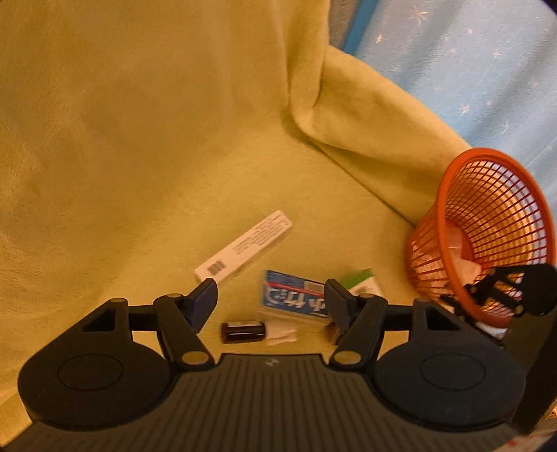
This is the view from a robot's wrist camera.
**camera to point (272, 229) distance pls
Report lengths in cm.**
Around 24.2 centimeters

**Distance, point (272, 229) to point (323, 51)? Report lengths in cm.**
Around 23.5 centimeters

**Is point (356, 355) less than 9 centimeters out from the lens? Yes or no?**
Yes

